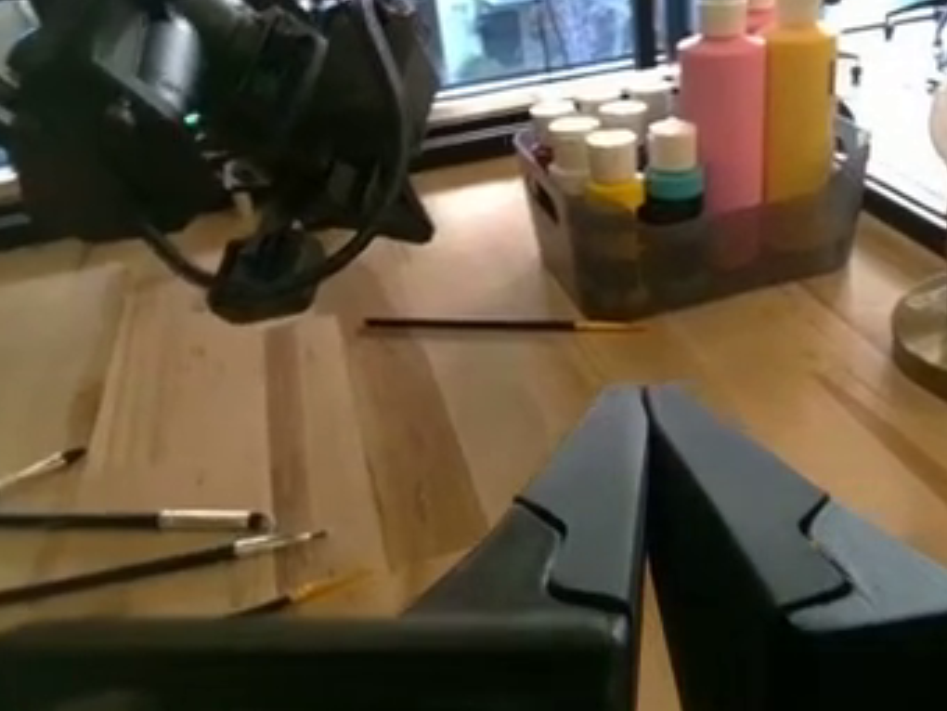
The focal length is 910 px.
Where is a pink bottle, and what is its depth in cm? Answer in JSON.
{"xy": [722, 54], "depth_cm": 50.4}
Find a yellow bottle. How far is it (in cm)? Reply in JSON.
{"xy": [803, 43], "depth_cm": 51.0}
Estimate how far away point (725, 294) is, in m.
0.536
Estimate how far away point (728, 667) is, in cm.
7.1
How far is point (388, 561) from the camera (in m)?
0.366
